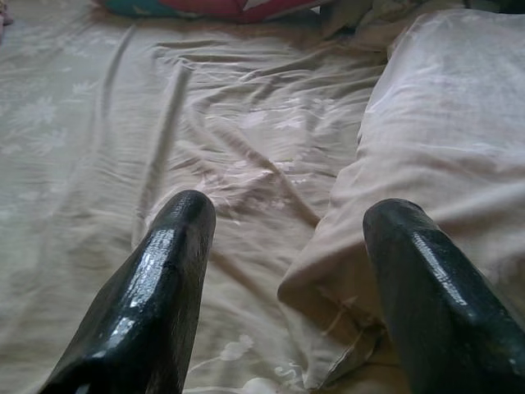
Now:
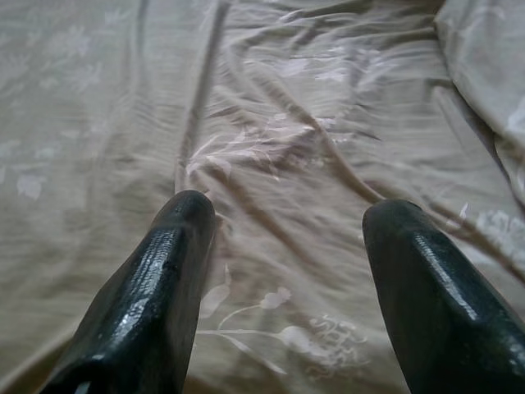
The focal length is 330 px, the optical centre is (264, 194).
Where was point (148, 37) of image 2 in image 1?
[114, 102]
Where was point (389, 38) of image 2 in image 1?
[341, 87]
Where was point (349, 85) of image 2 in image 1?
[306, 130]
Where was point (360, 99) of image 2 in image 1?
[317, 142]
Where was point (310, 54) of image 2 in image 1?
[268, 107]
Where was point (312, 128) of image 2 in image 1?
[271, 171]
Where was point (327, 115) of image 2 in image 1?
[286, 158]
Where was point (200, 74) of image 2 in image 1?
[163, 131]
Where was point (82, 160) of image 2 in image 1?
[38, 220]
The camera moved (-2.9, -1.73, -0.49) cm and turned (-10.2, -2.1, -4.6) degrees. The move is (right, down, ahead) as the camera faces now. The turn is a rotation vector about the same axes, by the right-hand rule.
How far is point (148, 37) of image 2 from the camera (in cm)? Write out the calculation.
In image 1: (114, 102)
Lens distortion: small
Corrected for the turn = (114, 102) rotated by (10.2, 2.1, 4.6) degrees = (129, 24)
Parallax in x = 129 - 148 = -19 px
Pixels from centre = 129 - 264 = -135 px
Depth = (focal length · move right - pixels from centre · move ahead) / parallax = (330 · (-2.9) - (-135) · (-0.49)) / (-19) = (-957 - 66.15) / (-19) = -1023.15 / (-19) = 53.9 cm
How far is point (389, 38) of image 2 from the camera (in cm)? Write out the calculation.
In image 1: (341, 87)
Lens distortion: small
Corrected for the turn = (341, 87) rotated by (10.2, 2.1, 4.6) degrees = (372, 24)
Parallax in x = 372 - 389 = -17 px
Pixels from centre = 372 - 264 = 108 px
Depth = (focal length · move right - pixels from centre · move ahead) / parallax = (330 · (-2.9) - 108 · (-0.49)) / (-17) = (-957 - (-52.92)) / (-17) = -904.08 / (-17) = 53.2 cm
